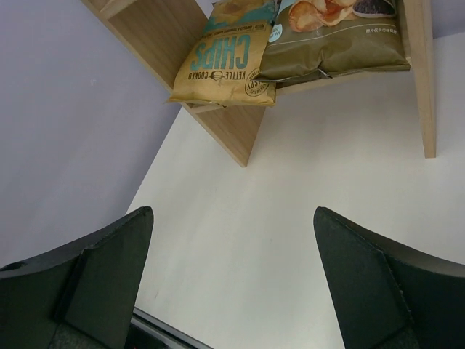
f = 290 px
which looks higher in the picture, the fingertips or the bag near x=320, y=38 the bag near x=320, y=38
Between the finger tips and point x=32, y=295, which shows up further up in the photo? the finger tips
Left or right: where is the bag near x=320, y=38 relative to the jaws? right
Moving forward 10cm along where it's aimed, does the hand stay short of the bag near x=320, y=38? yep
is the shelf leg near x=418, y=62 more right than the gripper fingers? yep
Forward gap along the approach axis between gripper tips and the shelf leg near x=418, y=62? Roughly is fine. 23cm
